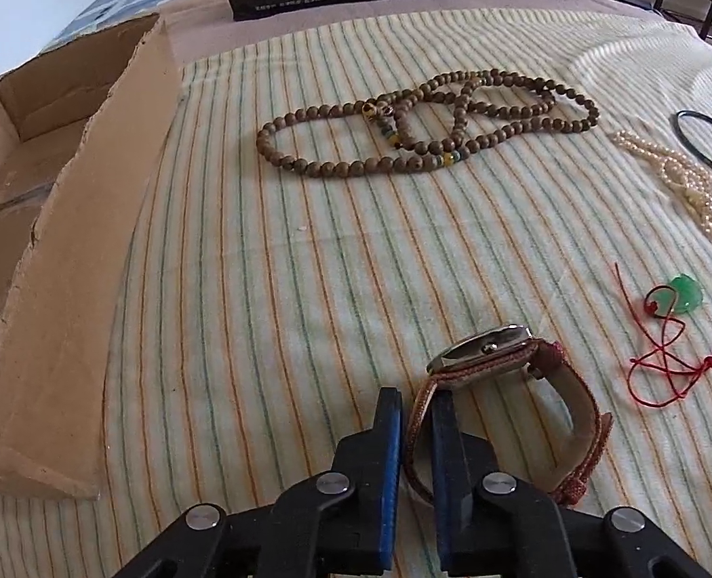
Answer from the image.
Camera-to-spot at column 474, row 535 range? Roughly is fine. Around 64 mm.
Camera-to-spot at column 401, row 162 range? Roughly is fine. Around 178 mm.
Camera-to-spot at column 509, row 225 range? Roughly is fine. Around 161 mm.
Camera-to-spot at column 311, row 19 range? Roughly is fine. Around 306 mm.
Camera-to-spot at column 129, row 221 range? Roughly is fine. Around 169 mm.
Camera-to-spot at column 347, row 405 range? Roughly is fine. Around 128 mm.
